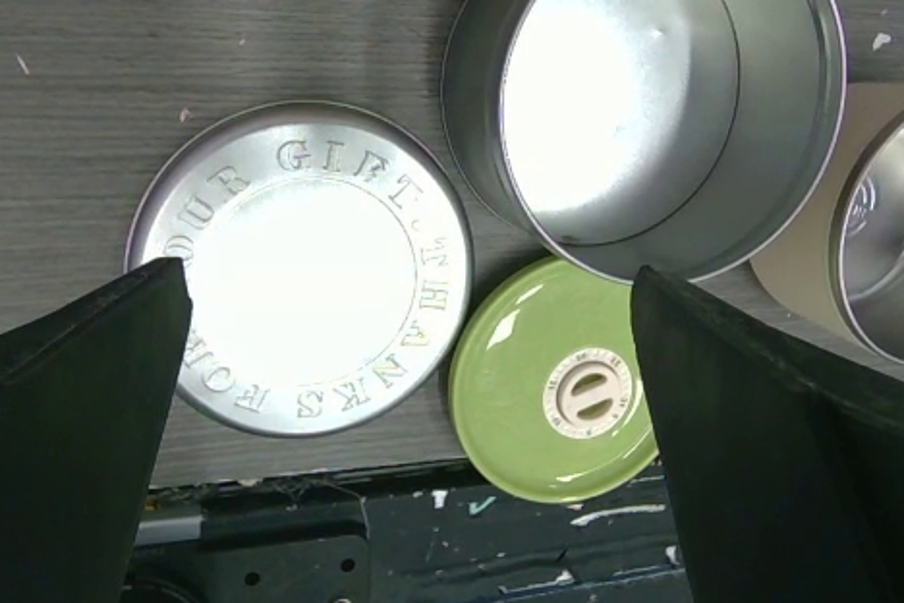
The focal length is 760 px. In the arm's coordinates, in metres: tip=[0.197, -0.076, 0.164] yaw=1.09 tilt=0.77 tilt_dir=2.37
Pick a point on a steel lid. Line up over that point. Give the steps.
Steel lid: pixel (313, 225)
Going straight down, the gripper lands at: (314, 180)
Error right in the picture ≈ -0.001 m
Error up in the picture ≈ -0.016 m
Picture right, in the arm's axes = (cos(yaw), sin(yaw)) = (cos(1.09), sin(1.09)) = (0.462, 0.887)
Picture up, in the arm's axes = (-sin(yaw), cos(yaw)) = (-0.887, 0.462)
Move = error right * picture right + error up * picture up = -0.001 * (0.462, 0.887) + (-0.016) * (-0.887, 0.462) = (0.014, -0.008) m
New position = tip + move = (0.197, -0.076) + (0.014, -0.008) = (0.211, -0.084) m
Distance to move = sqrt(0.014^2 + (-0.008)^2) = 0.016 m
Lined up already (within 0.02 m)? 0.016 < 0.02, so yes
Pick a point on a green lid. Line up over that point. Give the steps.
Green lid: pixel (545, 389)
Going straight down, the gripper lands at: (314, 180)
Error right in the picture ≈ 0.100 m
Error up in the picture ≈ -0.094 m
Picture right, in the arm's axes = (cos(yaw), sin(yaw)) = (cos(1.09), sin(1.09)) = (0.462, 0.887)
Picture up, in the arm's axes = (-sin(yaw), cos(yaw)) = (-0.887, 0.462)
Move = error right * picture right + error up * picture up = 0.100 * (0.462, 0.887) + (-0.094) * (-0.887, 0.462) = (0.130, 0.045) m
New position = tip + move = (0.197, -0.076) + (0.130, 0.045) = (0.327, -0.031) m
Distance to move = sqrt(0.130^2 + 0.045^2) = 0.138 m
Lined up already (within 0.02 m)? 0.138 >= 0.02, so no
